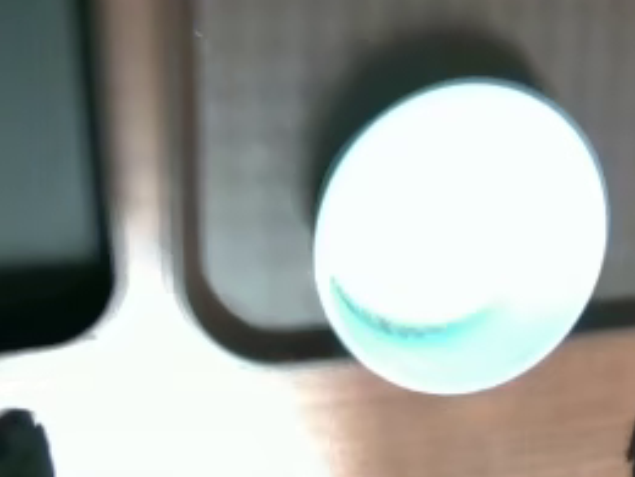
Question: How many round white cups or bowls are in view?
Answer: There is one round white cup or bowl.

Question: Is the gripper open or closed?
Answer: The gripper looks open, with its dark tips far apart at the lower left and right edges.

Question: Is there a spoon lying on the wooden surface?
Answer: No, there isn't.

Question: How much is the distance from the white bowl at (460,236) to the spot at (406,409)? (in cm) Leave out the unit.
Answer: 8.2

